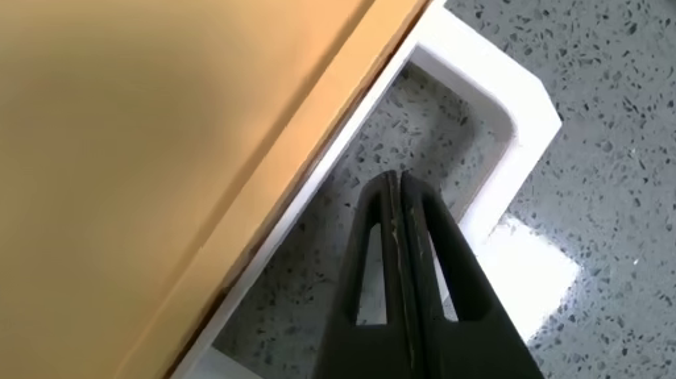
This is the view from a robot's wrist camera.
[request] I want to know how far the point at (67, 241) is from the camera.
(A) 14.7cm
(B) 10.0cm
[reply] (B)
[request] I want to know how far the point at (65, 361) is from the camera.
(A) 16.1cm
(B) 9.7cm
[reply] (B)
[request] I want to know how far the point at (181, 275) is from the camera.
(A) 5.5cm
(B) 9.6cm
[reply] (B)
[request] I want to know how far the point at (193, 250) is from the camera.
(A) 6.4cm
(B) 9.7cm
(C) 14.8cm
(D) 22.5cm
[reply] (B)
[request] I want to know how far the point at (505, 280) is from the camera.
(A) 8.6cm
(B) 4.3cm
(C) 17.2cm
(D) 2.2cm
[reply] (C)
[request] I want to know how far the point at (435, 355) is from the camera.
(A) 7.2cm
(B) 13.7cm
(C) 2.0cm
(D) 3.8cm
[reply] (A)
